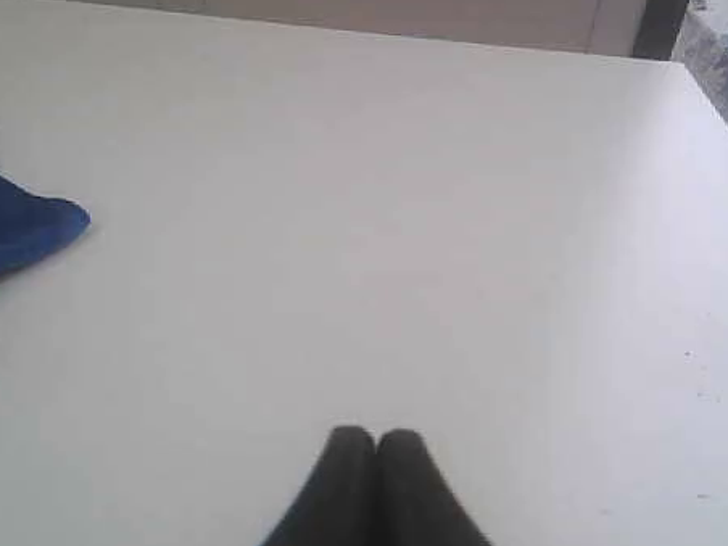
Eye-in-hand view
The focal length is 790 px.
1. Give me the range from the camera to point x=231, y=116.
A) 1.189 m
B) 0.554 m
B)
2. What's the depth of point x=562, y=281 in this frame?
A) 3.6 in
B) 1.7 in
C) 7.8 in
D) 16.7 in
D)
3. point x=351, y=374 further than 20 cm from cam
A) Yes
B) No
A)
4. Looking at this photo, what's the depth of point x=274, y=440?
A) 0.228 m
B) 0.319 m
B)
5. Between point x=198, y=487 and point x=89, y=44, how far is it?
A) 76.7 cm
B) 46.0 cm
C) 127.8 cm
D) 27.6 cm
B)
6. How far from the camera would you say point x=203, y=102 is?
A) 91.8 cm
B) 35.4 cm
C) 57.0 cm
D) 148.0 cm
C)
